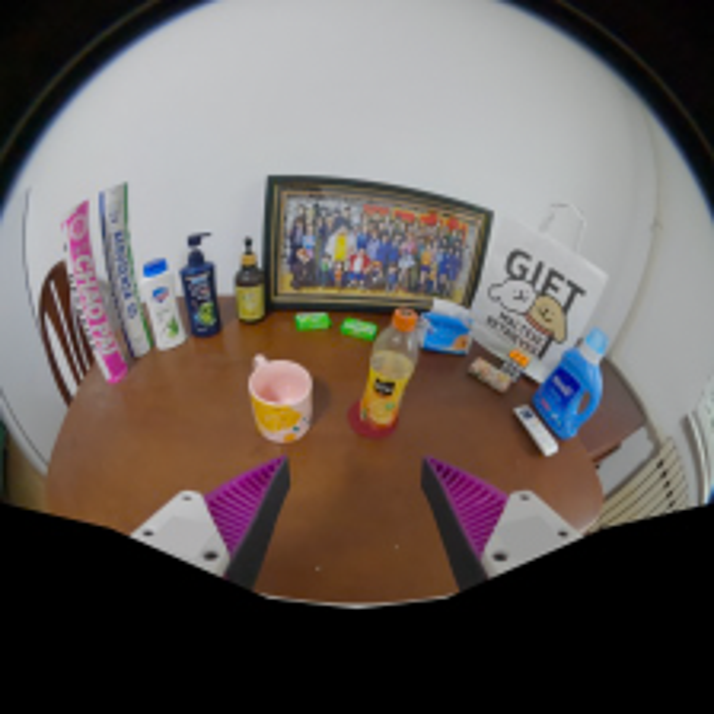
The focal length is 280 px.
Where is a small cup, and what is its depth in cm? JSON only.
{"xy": [282, 390], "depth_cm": 45.7}
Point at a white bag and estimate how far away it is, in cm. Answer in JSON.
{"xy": [537, 294], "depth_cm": 56.6}
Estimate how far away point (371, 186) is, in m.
0.587
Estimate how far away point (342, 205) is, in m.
0.622
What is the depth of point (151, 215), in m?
0.548
